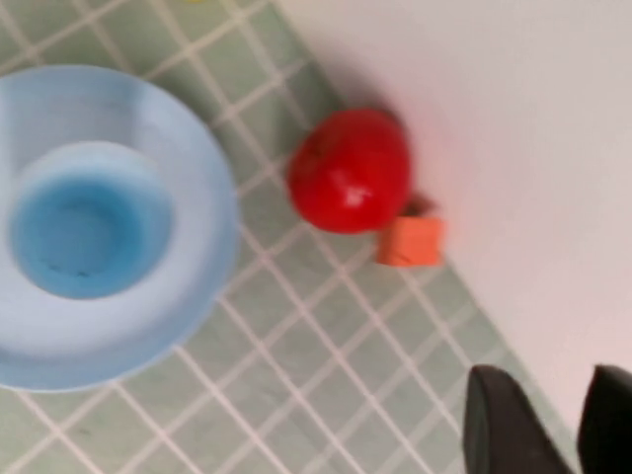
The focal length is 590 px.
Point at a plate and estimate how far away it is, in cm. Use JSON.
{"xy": [202, 197], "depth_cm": 40.4}
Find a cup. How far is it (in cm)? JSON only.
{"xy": [87, 219], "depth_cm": 37.4}
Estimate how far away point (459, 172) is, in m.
0.411
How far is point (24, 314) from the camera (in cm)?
36.0
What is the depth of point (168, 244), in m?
0.396
